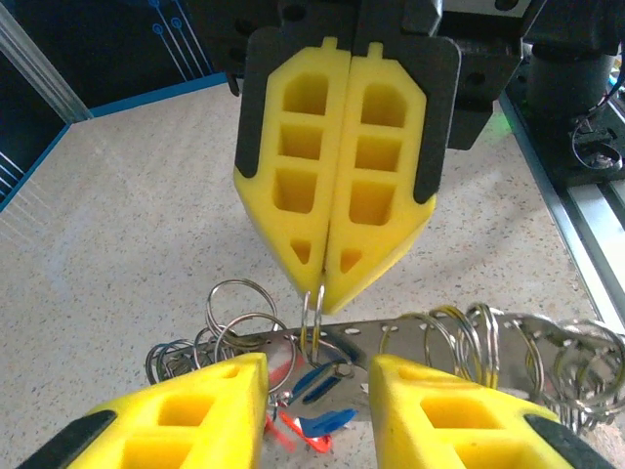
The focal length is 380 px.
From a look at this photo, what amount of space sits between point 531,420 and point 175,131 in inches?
23.54

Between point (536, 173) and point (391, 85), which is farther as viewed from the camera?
point (536, 173)

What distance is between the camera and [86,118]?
2.487ft

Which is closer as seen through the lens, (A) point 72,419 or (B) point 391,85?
(B) point 391,85

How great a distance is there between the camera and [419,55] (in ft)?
0.293

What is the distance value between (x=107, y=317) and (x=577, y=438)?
0.392 m

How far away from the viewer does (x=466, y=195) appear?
0.333 m

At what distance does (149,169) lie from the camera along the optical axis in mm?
523

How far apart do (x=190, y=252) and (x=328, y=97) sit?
0.330 meters

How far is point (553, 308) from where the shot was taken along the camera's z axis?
0.824ft

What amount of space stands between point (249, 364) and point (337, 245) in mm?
34

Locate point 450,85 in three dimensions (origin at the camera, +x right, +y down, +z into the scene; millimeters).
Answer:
(33, -35, 89)

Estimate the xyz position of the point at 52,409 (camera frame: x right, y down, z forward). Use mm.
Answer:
(-218, 147, 315)

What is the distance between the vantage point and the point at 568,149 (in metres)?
0.320

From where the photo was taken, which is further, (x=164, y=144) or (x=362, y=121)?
(x=164, y=144)

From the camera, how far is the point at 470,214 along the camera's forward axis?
31.9 cm

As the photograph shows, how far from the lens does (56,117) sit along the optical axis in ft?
2.413
